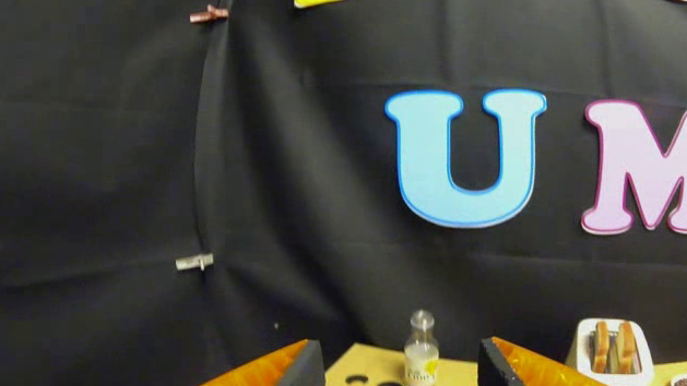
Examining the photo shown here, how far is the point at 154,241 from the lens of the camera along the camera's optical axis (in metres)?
0.72

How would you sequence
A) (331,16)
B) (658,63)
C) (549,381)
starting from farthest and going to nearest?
(331,16)
(658,63)
(549,381)

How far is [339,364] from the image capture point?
0.66 m

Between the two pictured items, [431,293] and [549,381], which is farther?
[431,293]

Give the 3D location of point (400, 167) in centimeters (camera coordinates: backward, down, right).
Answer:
(-69.9, -5.9, 11.4)

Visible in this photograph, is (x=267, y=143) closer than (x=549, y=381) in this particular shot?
No

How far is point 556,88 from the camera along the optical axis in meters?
0.56

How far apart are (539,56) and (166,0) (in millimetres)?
897

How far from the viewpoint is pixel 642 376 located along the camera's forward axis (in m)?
0.27

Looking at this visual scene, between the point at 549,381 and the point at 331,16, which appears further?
the point at 331,16

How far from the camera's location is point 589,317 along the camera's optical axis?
0.53m

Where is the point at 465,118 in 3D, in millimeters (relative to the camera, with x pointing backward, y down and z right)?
(-643, -170, 237)

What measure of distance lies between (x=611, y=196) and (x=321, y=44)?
744 mm

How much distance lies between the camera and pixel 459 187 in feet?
2.12

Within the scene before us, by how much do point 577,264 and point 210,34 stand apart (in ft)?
3.61

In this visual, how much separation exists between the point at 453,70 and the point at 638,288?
646mm

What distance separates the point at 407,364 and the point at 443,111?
55.1 cm

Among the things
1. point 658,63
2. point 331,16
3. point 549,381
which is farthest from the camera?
point 331,16

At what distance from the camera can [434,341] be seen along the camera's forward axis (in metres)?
0.53

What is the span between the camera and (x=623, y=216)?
513 millimetres

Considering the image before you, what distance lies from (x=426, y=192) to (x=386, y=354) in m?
0.41

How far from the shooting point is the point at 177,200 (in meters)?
0.79

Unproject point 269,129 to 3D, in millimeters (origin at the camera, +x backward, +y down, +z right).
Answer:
(-796, -168, -178)
